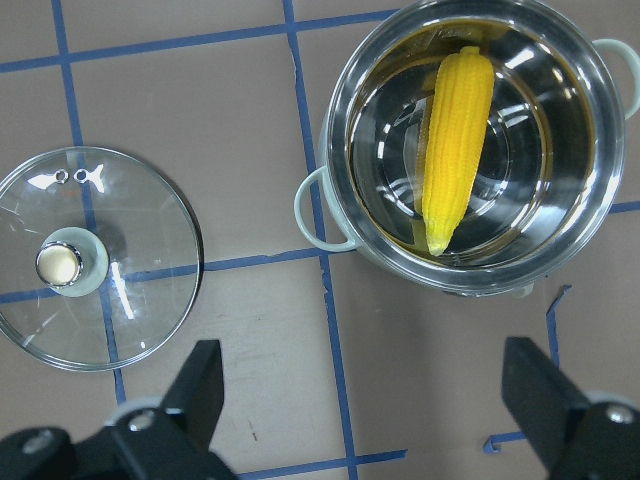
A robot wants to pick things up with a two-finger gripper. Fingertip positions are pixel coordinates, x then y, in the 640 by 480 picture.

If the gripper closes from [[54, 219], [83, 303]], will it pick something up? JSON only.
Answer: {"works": true}

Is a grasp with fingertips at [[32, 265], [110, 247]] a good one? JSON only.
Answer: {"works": true}

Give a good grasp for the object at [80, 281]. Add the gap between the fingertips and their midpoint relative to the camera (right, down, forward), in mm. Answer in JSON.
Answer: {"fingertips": [[34, 273], [112, 254]], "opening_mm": 79, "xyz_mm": [-250, 25, 458]}

